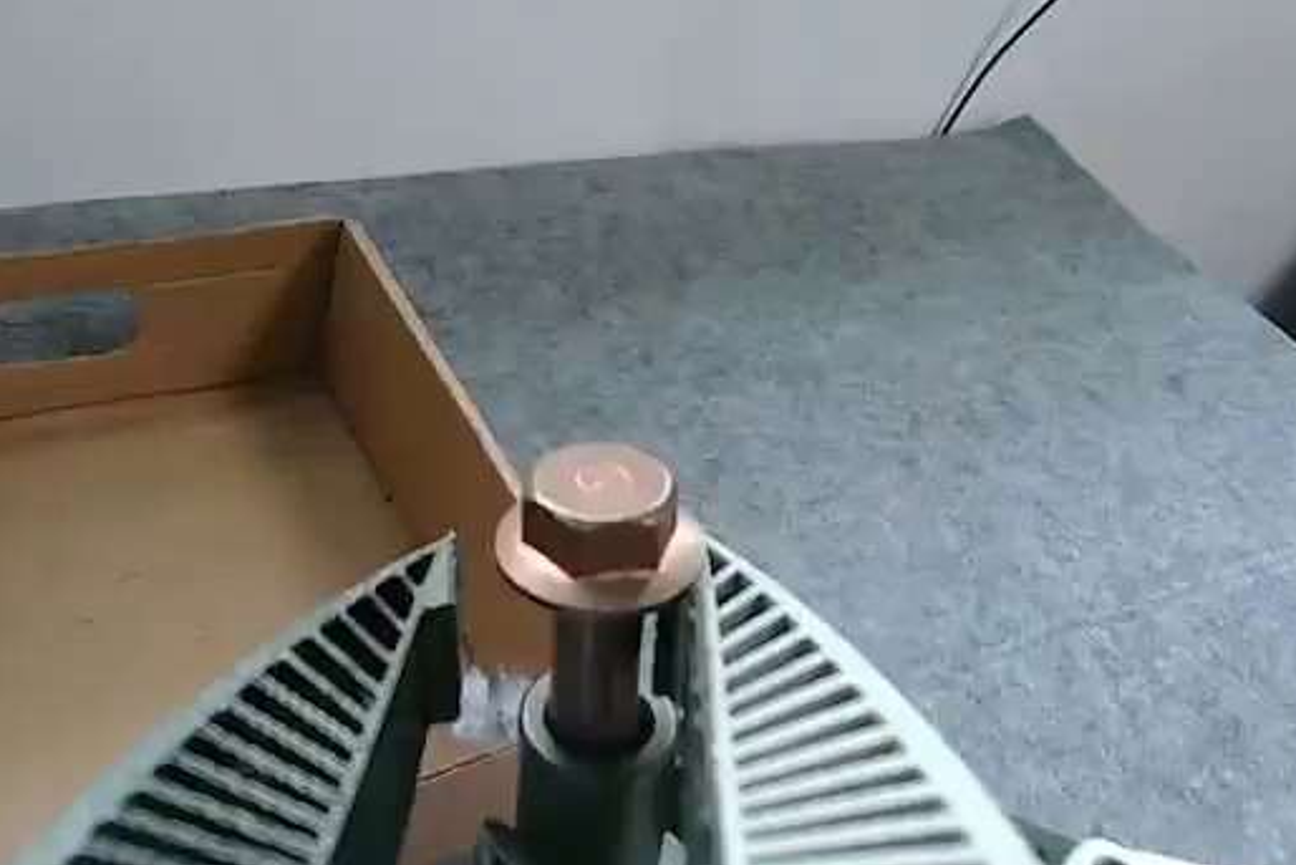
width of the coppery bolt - 15mm
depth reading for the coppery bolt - 107mm
